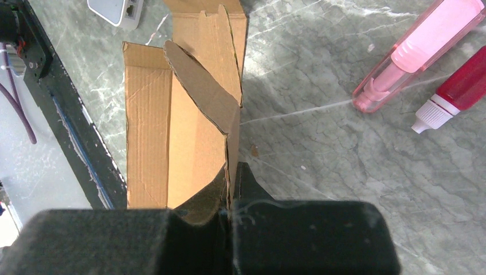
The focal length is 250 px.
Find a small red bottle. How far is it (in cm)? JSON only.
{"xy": [461, 91], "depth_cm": 14.4}
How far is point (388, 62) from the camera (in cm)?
16.4
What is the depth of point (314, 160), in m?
0.213
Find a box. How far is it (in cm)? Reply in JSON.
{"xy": [171, 177], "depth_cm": 29.8}
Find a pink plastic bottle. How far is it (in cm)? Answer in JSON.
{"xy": [451, 17], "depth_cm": 14.3}
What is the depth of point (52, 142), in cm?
45.6
